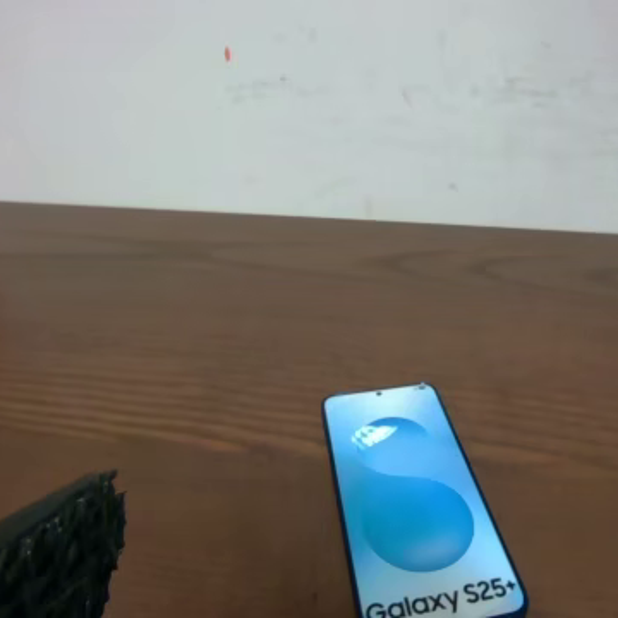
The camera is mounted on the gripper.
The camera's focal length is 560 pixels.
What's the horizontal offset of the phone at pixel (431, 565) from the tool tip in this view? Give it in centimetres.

2.5 right

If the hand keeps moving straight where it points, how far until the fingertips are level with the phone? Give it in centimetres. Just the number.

10.8

